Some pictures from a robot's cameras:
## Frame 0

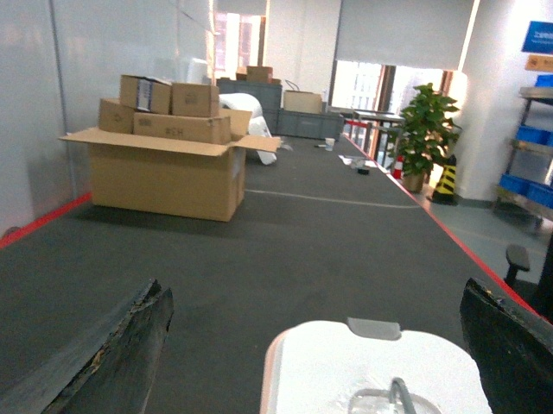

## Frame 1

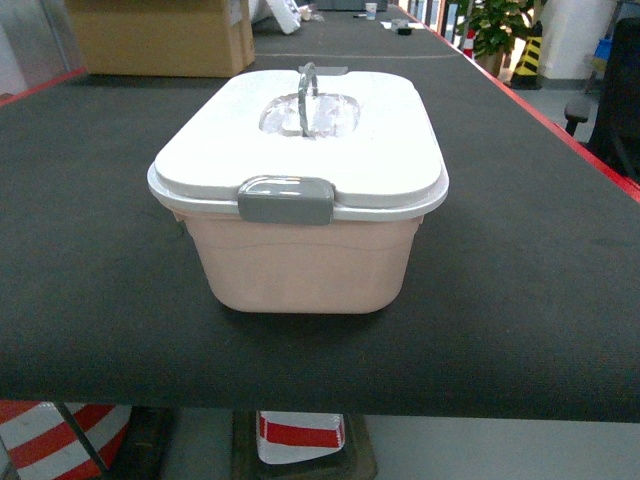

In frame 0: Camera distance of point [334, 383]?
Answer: about 34.8cm
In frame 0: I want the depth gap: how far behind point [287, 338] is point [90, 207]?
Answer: about 72.6cm
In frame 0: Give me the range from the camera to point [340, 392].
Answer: about 33.9cm
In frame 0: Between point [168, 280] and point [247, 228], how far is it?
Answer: about 36.7cm
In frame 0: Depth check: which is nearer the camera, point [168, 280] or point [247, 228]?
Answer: point [168, 280]
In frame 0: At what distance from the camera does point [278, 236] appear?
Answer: about 106.1cm
